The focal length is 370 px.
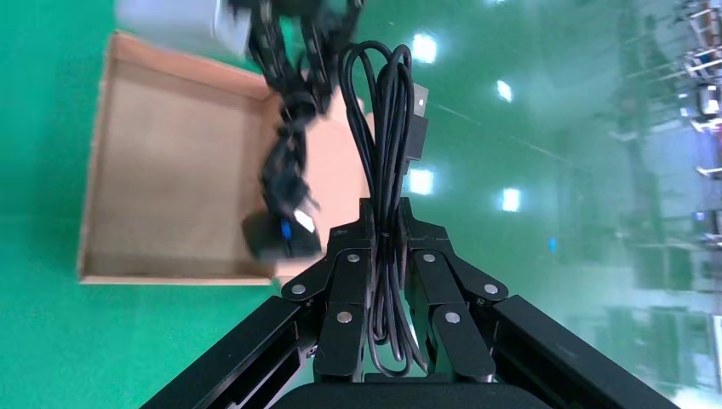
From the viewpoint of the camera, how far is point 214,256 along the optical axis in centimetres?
41.0

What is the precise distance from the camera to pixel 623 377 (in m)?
0.07

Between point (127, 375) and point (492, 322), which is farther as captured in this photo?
point (127, 375)

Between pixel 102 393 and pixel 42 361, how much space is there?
0.186 feet

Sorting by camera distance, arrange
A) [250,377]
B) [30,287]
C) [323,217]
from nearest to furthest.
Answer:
[250,377]
[30,287]
[323,217]

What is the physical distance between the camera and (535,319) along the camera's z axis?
8.9 centimetres

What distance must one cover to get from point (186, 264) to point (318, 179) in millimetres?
189

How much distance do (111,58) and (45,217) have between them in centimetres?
16.8

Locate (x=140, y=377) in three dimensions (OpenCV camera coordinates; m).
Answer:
(-0.217, 0.164, 0.358)

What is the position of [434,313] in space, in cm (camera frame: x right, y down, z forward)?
(1.7, 2.5, 8.9)

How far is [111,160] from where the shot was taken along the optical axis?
1.200 ft

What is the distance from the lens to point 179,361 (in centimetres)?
37.9

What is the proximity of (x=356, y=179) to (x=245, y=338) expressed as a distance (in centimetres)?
44.6

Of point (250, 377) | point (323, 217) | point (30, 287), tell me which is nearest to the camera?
point (250, 377)

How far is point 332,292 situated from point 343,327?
0.01 m

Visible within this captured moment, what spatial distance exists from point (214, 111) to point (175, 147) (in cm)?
6.4

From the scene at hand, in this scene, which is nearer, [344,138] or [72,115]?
[72,115]

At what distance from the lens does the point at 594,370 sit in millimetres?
75

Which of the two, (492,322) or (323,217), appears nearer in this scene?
(492,322)

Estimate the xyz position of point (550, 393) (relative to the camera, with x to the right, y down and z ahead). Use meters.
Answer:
(0.041, 0.041, 0.081)

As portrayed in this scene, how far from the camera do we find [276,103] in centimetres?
44.5

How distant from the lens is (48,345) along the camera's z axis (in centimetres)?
32.3

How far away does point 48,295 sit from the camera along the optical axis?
0.33 meters
